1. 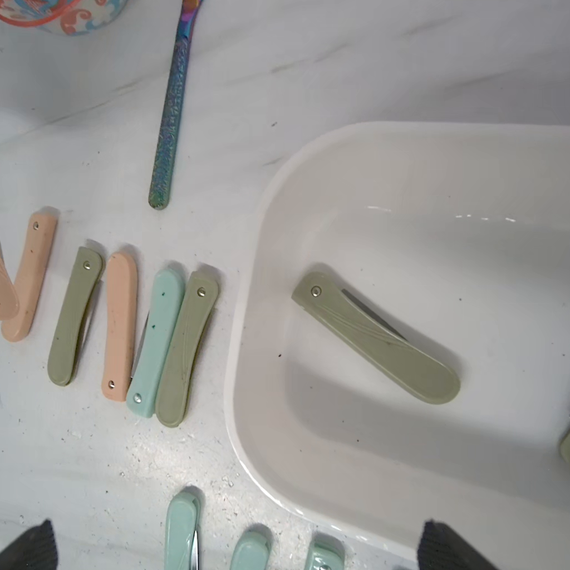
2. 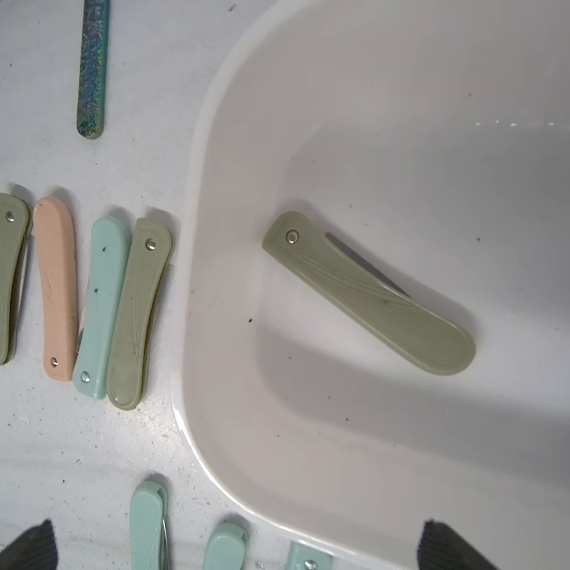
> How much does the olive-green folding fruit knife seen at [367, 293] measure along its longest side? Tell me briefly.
It's 0.104 meters long.
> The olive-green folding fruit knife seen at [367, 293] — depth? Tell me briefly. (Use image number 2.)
It's roughly 0.169 meters from the lens.
